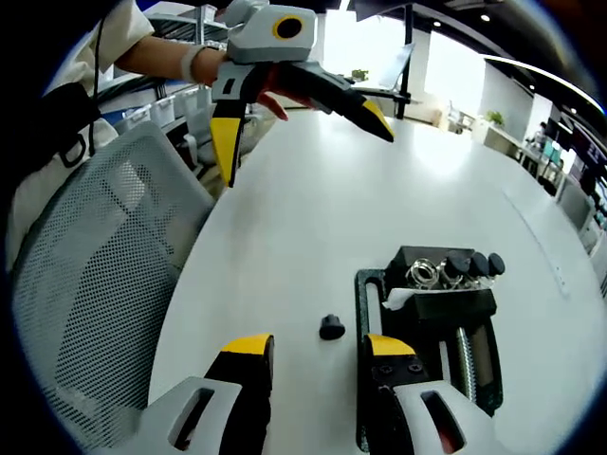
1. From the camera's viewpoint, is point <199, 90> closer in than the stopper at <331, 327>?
no
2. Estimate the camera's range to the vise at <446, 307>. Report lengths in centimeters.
approx. 10.8 centimeters
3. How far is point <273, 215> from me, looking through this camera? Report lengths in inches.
approx. 9.1 inches
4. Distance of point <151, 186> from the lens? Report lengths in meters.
approx. 0.181 meters
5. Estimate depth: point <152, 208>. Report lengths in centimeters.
approx. 18.8 centimeters
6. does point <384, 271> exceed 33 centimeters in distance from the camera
no
